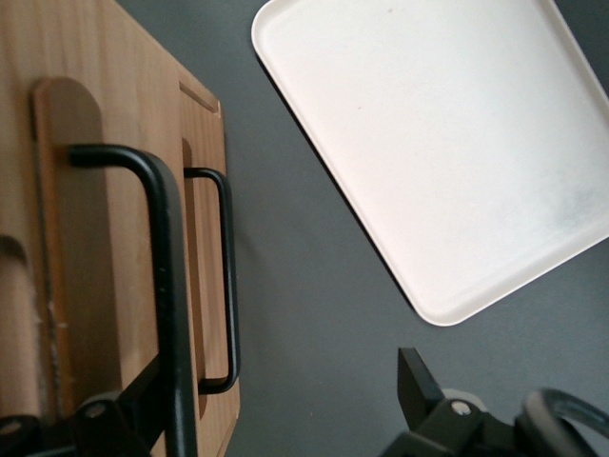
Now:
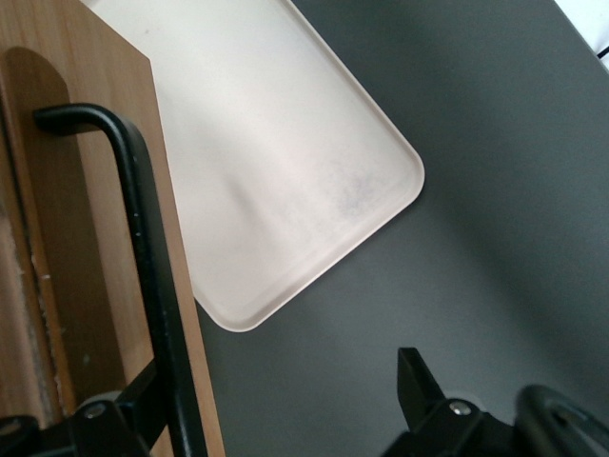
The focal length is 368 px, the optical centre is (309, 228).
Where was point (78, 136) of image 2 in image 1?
moved
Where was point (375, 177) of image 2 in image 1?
[597, 192]
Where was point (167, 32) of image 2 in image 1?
[412, 16]
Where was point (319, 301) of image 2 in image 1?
[518, 304]
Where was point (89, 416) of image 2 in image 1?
on the gripper
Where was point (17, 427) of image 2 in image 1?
on the gripper
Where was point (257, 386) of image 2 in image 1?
[441, 380]
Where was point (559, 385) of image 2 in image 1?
out of view
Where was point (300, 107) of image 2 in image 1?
[535, 112]
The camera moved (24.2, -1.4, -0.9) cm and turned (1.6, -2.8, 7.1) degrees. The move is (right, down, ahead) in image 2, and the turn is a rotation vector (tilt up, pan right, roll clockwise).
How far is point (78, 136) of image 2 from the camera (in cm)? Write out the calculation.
Same point in image 1: it moved, so can't triangulate
Depth by eye: about 14.3 cm
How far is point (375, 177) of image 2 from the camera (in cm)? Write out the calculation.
Same point in image 1: (597, 192)
Lens distortion: small
Corrected for the turn = (597, 192) rotated by (-1.6, 2.8, -7.1) degrees = (620, 163)
Shift in x = 620 - 375 = 245 px
Pixels from centre = 620 - 309 = 311 px
Depth = (focal length * move right - pixels from centre * move ahead) / shift = (368 * 24.2 - 311 * (-0.9)) / 245 = (8905.6 - (-279.9)) / 245 = 9185.5 / 245 = 37.5 cm
